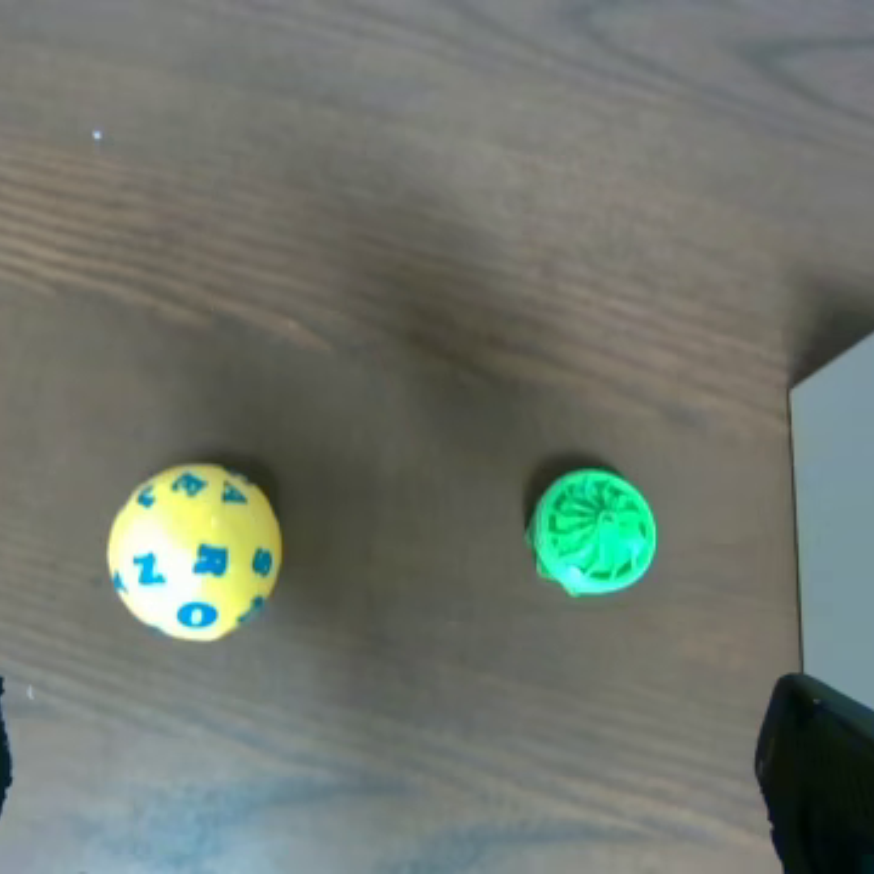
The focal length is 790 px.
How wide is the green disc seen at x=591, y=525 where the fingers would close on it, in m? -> About 0.05 m.
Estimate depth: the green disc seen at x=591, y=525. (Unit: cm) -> It's 33 cm away.
